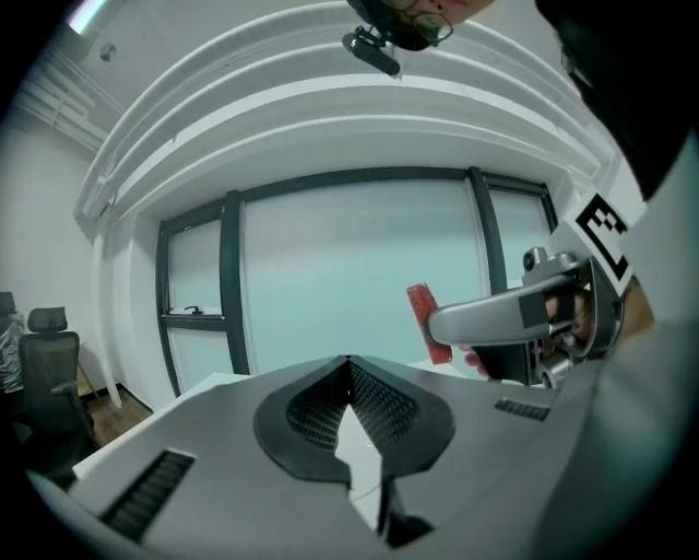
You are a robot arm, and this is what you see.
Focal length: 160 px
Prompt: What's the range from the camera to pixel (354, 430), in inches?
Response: Roughly 11.6in from the viewpoint.

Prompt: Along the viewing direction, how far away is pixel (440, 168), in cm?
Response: The depth is 89.1cm.

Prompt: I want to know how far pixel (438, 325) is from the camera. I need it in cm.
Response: 9.1cm, roughly.

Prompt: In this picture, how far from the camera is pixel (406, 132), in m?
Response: It's roughly 0.627m from the lens.

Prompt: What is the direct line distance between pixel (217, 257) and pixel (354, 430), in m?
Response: About 1.250m apart.

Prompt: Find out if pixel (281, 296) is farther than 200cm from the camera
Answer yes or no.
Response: no

